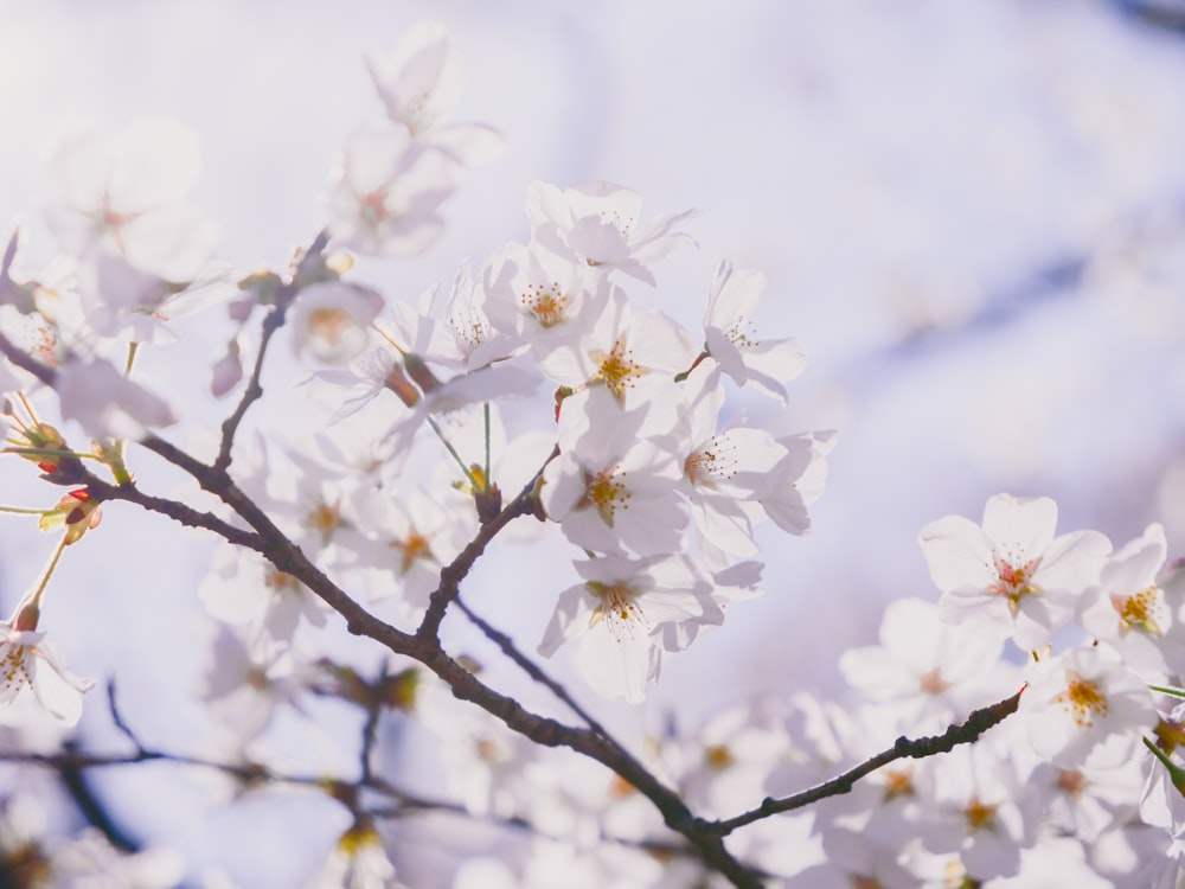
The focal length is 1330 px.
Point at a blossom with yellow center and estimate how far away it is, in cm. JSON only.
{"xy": [1086, 709], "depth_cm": 26.3}
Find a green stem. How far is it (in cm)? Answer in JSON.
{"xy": [487, 451], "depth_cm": 26.1}
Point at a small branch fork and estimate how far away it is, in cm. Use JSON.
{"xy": [876, 762], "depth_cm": 25.2}
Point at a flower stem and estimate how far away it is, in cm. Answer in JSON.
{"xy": [453, 453], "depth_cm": 27.7}
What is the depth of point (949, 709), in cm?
33.0
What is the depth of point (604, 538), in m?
0.245
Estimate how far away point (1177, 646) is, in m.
0.262
